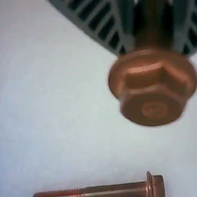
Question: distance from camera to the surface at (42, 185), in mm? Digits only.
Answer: 260

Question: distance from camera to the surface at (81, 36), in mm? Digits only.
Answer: 241

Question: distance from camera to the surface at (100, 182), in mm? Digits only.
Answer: 250

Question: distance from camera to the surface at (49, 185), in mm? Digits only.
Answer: 259

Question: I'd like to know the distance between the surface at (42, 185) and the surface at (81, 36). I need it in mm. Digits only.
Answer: 206

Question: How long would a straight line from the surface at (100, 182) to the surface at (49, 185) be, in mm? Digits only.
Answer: 70

